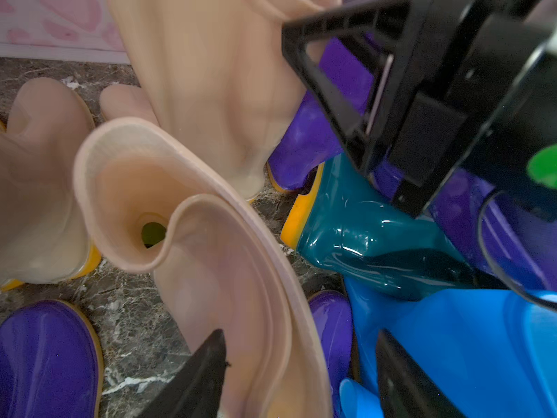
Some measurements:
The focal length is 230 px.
Q1. Am I to the right of the purple rain boot located at (46, 359), meaning I should slide left?
A1. Yes.

Q2. Looking at this frame, should the TCP go left to align with the tall beige rubber boot located at (32, 244)?
A2. Yes.

Q3. Would the tall beige rubber boot located at (32, 244) remain out ahead of the end effector after it moves 3 inches forward?
A3. Yes.

Q4. From this vantage point, how far off is the purple rain boot located at (46, 359)?
A4. 9.0 inches.

Q5. To aim straight at the purple rain boot located at (46, 359), how far up or down in the end effector's frame should the gripper travel?
A5. 5.5 inches down.

